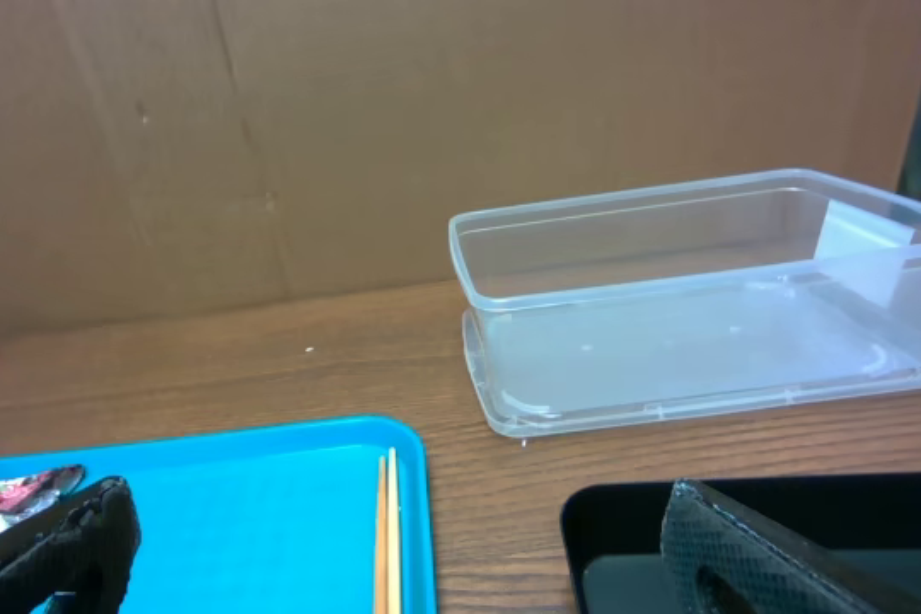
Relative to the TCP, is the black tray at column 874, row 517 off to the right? yes
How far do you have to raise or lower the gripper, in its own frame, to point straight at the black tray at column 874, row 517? down 12.6 cm
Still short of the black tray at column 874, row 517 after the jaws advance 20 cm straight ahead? no
